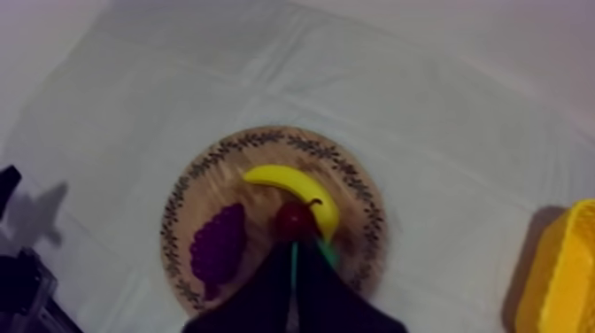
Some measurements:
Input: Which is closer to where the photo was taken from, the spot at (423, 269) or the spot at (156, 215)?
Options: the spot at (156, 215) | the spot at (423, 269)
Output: the spot at (423, 269)
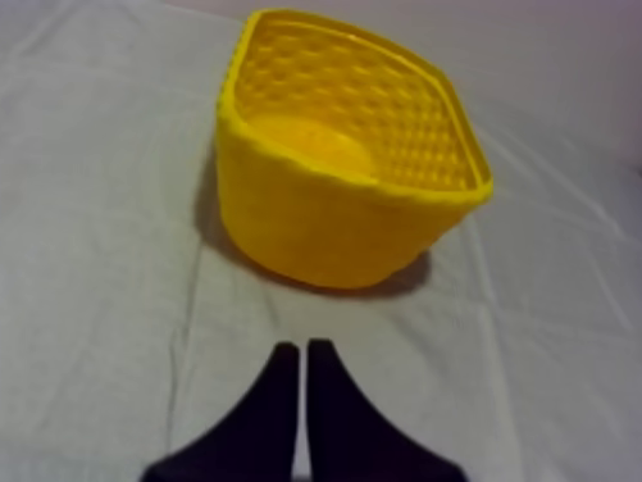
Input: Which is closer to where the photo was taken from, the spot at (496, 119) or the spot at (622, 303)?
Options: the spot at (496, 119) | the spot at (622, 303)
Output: the spot at (622, 303)
